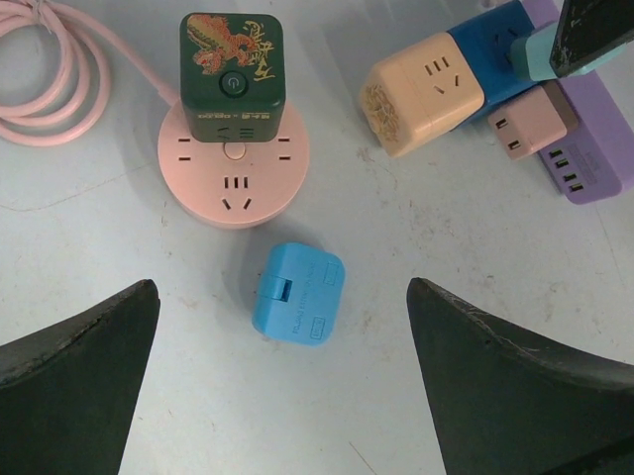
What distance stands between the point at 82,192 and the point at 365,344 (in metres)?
0.228

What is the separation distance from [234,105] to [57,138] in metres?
0.144

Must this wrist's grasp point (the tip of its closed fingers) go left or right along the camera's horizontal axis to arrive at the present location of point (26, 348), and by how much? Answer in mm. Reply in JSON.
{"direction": "left", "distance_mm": 46}

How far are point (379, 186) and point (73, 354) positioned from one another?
0.270 meters

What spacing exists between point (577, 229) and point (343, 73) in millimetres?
229

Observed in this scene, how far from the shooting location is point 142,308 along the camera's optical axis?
13.0 cm

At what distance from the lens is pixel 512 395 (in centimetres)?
8.3

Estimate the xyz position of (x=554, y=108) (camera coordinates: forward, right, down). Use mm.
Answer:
(306, 165, -90)

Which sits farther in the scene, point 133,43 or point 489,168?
point 489,168

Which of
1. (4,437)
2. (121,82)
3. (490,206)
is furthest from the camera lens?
(490,206)

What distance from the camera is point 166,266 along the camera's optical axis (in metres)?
0.291

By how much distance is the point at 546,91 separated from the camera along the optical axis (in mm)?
307

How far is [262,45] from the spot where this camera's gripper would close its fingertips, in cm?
14.9

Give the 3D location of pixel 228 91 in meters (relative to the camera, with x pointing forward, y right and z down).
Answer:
(0.223, -0.047, -0.077)

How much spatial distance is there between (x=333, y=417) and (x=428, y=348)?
0.655 ft

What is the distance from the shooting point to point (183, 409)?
0.930 feet

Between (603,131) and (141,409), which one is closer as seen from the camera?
(141,409)

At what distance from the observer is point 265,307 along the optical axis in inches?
10.77

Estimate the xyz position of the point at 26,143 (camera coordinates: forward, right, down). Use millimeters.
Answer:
(277, -199, -64)

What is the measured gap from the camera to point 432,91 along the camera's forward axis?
27.6 cm

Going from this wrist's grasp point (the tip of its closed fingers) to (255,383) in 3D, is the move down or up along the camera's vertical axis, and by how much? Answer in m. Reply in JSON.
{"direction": "down", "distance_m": 0.084}

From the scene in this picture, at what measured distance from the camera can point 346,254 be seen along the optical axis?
31.9cm

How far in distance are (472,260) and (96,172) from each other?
0.287 metres

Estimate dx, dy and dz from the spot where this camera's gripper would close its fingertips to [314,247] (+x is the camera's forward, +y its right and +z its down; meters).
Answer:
(0.141, 0.010, -0.011)

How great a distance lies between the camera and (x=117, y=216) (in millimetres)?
288

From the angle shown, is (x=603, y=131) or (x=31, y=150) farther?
(x=603, y=131)

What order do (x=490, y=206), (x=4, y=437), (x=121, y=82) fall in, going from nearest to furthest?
(x=4, y=437) < (x=121, y=82) < (x=490, y=206)
